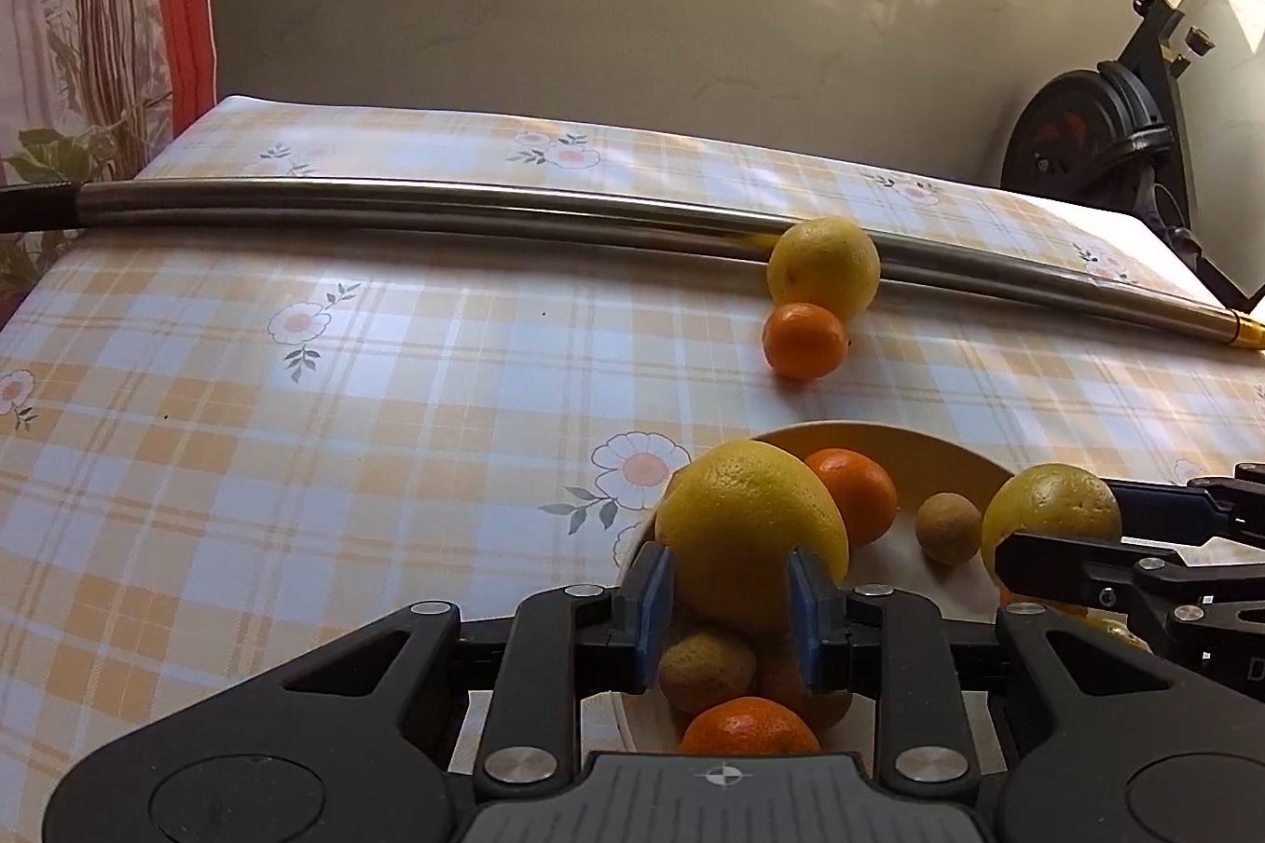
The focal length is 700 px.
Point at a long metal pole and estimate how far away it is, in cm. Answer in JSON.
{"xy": [529, 212], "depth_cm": 35.2}
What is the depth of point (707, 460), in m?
0.207
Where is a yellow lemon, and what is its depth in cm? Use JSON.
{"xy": [823, 263], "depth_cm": 32.9}
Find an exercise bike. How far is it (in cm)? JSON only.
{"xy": [1098, 137], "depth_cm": 116.6}
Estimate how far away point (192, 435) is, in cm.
22.4
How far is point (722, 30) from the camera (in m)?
1.336
